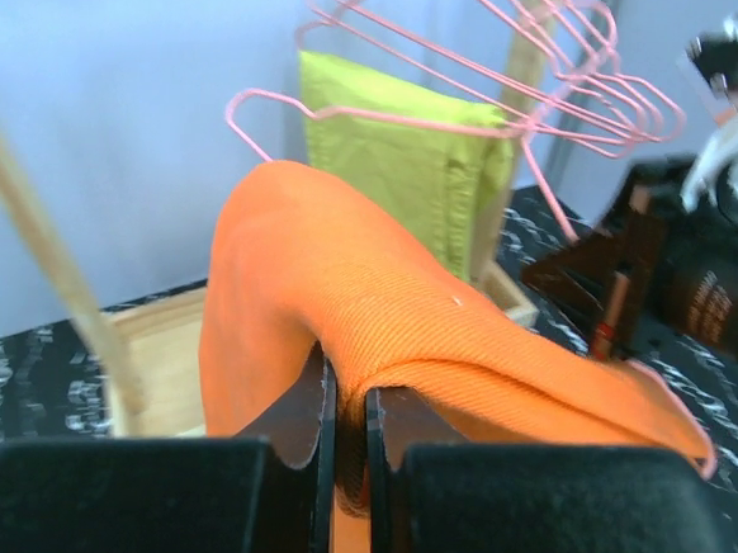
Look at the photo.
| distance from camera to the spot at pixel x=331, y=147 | 589 millimeters |
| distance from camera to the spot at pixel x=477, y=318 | 129 millimeters |
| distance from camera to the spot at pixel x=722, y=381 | 674 millimeters |
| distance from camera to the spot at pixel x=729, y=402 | 650 millimeters |
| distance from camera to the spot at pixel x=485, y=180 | 498 millimeters |
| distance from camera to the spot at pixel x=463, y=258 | 551 millimeters |
